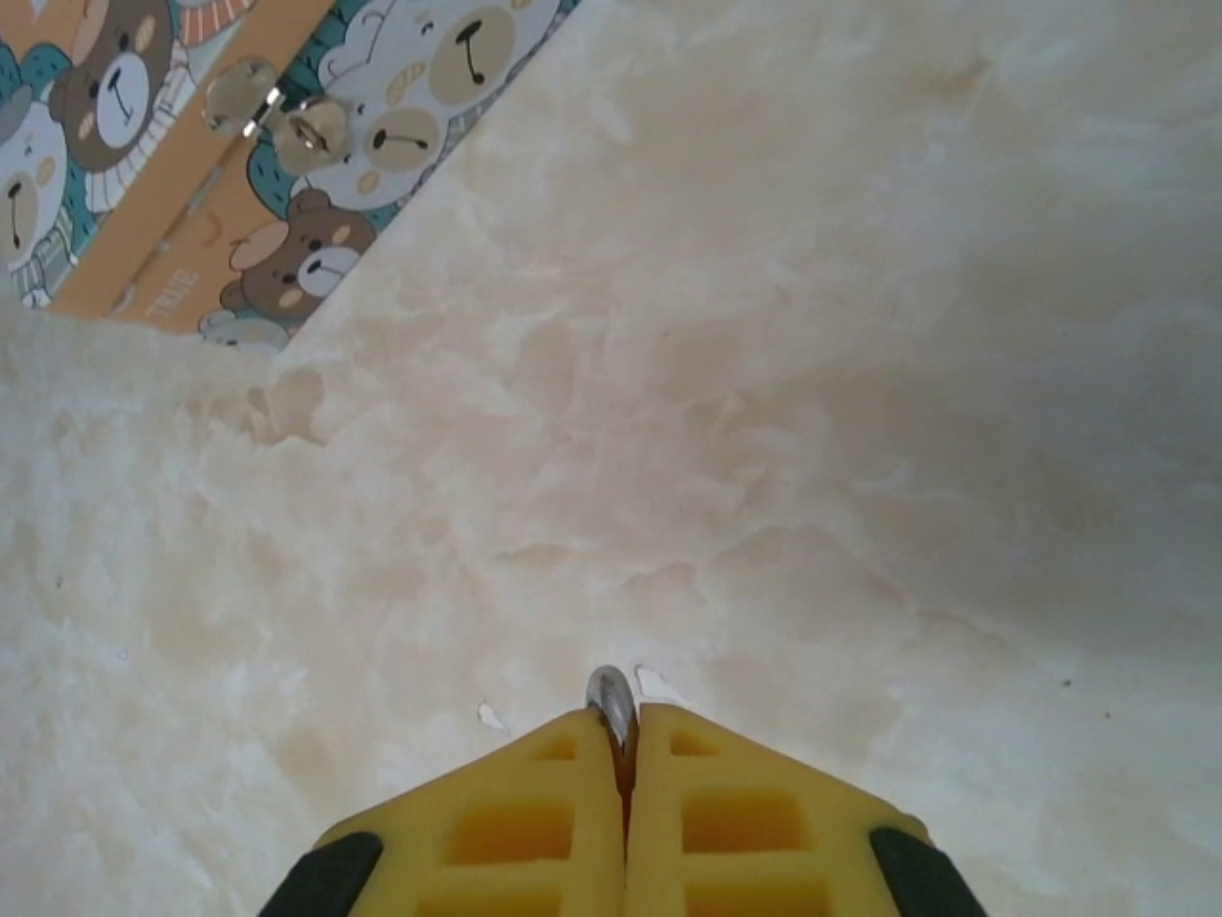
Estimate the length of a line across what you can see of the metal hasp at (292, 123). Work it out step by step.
Physical size ≈ 3.9 cm
Endpoints: (212, 82), (346, 152)
Size in pixels = sqrt((346 - 212)^2 + (152 - 82)^2) = 151 px
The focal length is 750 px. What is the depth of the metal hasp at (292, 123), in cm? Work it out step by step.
Depth = focal length * physical size / size in pixels = 750 * 3.9 / 151 = 19.4 cm
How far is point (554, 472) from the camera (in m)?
0.203
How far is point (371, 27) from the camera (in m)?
0.184
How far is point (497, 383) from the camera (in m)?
0.215
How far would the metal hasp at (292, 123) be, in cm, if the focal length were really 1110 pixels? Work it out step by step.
Depth = focal length * physical size / size in pixels = 1110 * 3.9 / 151 = 28.7 cm
